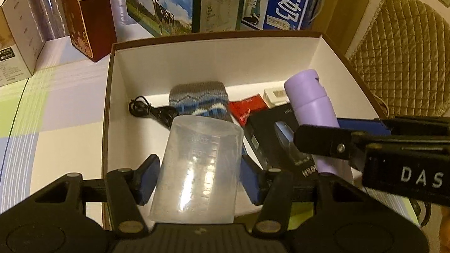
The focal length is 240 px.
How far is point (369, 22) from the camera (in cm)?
70.0
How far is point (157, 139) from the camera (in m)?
0.344
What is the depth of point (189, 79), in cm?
38.2
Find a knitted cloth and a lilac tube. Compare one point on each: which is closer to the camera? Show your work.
Knitted cloth: at (202, 98), depth ≈ 35.8 cm
Lilac tube: at (308, 98), depth ≈ 14.9 cm
Comparison: 14.9 < 35.8
Closer to the camera: lilac tube
